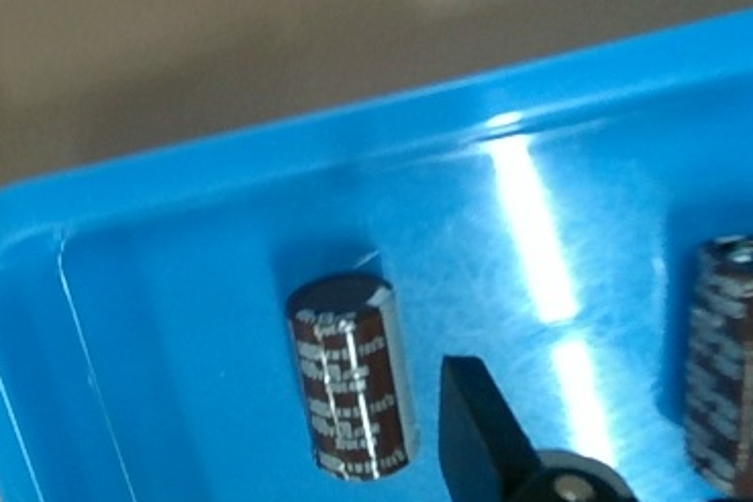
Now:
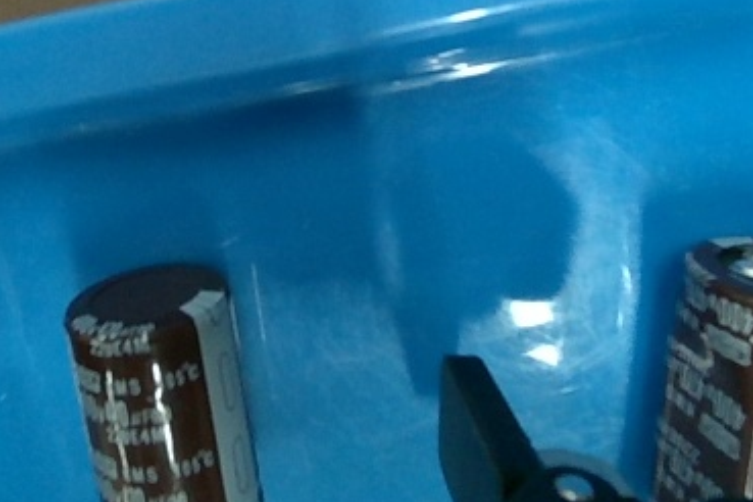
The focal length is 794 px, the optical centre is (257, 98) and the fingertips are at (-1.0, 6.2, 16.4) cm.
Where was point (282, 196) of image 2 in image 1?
[419, 226]
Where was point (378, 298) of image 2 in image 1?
[488, 291]
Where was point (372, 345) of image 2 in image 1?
[485, 323]
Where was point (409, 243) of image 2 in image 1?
[505, 253]
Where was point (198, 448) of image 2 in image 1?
[384, 393]
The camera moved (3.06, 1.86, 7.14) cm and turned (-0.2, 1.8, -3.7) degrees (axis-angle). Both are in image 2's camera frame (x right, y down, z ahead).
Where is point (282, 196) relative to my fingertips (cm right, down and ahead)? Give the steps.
Match in image 1: (419, 226)
Lens distortion: small
Without the rotation = (419, 226) rotated by (0.2, -1.8, 3.7) degrees = (385, 232)
Shift in x = 385 − 282 = 103 px
Pixels from centre = 385 − 257 = 128 px
Depth = (focal length × move right − pixels from centre × move ahead) / shift = (794 × 3.06 − 128 × 7.14) / 103 = (2429.64 − 913.92) / 103 = 1515.72 / 103 = 14.7 cm
Right of the camera = (x − centre x) × depth / focal length = (282 − 257) × 14.7 / 794 = 0.5 cm
Down from the camera = (y − centre y) × depth / focal length = (196 − 98) × 14.7 / 794 = 1.8 cm
Offset = (right, down, depth) − fingertips = (0.5, 1.8, 14.7) − (-1.0, 6.2, 16.4) = (1.5, -4.4, -1.7) cm
Would the fingertips close on that exact spot? no
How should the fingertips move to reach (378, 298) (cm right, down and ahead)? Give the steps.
Match in image 1: (488, 291)
Lens distortion: small
Without the rotation = (488, 291) rotated by (0.2, -1.8, 3.7) degrees = (448, 300)
Shift in x = 448 − 378 = 70 px
Pixels from centre = 448 − 257 = 191 px
Depth = (focal length × move right − pixels from centre × move ahead) / shift = (794 × 3.06 − 191 × 7.14) / 70 = (2429.64 − 1363.74) / 70 = 1065.9 / 70 = 15.2 cm
Right of the camera = (x − centre x) × depth / focal length = (378 − 257) × 15.2 / 794 = 2.3 cm
Down from the camera = (y − centre y) × depth / focal length = (298 − 98) × 15.2 / 794 = 3.8 cm
Offset = (right, down, depth) − fingertips = (2.3, 3.8, 15.2) − (-1.0, 6.2, 16.4) = (3.3, -2.4, -1.2) cm
Would the fingertips close on that exact spot? no
